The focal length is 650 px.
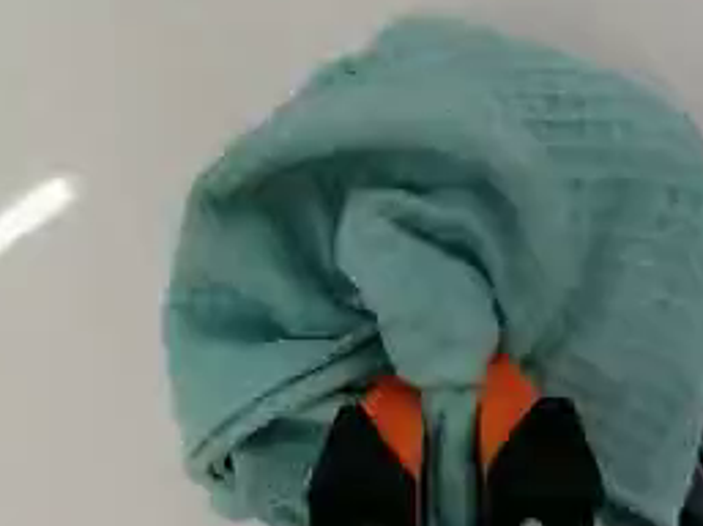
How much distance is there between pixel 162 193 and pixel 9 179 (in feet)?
0.186

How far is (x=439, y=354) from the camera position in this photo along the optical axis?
0.449 ft

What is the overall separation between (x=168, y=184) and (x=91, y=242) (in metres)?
0.034

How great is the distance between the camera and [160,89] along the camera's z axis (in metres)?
0.226

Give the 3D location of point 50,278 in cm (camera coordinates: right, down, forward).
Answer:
(-10.2, 0.5, 24.2)

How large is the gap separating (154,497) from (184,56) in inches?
5.91

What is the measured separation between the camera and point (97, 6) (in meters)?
0.231

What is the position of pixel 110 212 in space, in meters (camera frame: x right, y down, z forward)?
(-0.080, -0.017, 0.234)

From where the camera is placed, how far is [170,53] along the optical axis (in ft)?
0.737

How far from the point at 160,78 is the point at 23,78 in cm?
5.0

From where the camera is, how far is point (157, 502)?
0.237 meters

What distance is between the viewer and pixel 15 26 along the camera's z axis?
0.239m

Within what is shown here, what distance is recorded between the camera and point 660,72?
18.3cm

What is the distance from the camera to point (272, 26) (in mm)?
215

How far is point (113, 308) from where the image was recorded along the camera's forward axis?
0.236m

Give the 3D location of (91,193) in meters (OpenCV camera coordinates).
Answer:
(-0.086, -0.024, 0.235)
